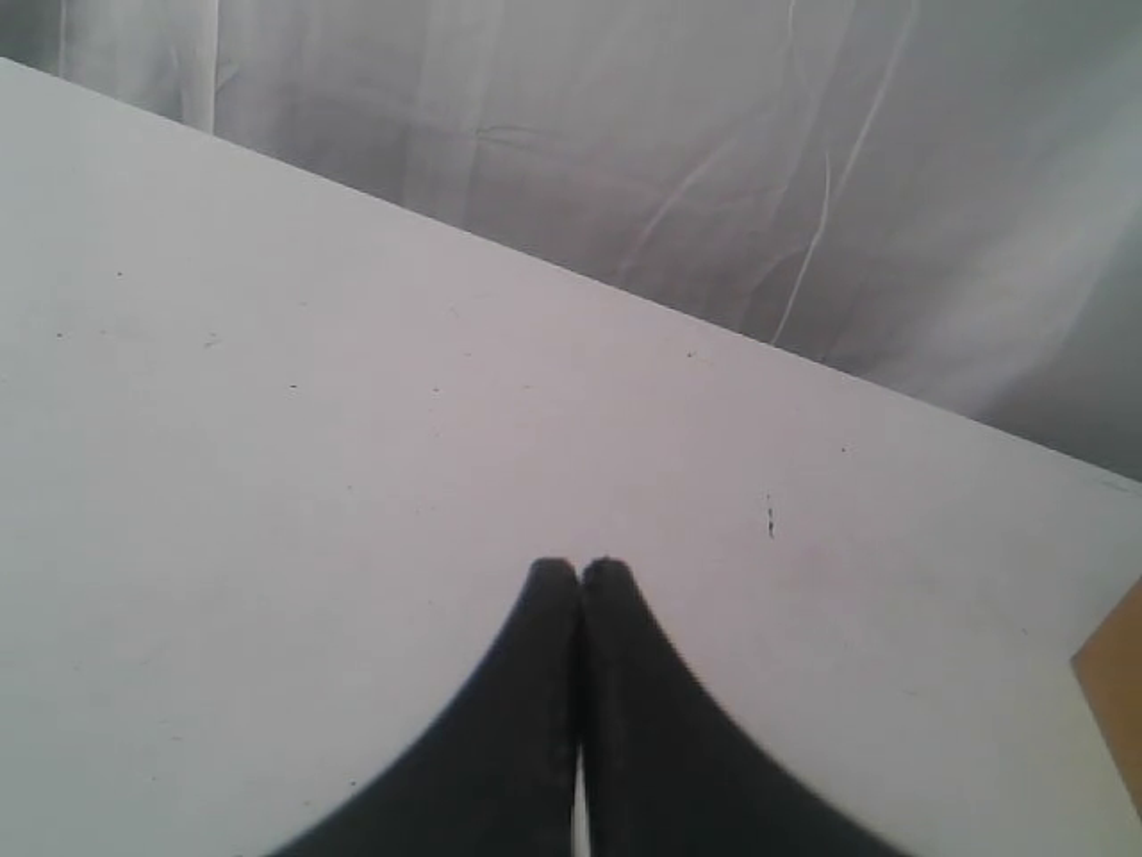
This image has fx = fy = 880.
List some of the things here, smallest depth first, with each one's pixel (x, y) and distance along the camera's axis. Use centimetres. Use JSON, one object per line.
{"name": "brown cardboard box", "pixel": [1108, 668], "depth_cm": 45.5}
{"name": "white curtain", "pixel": [939, 202], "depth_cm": 74.5}

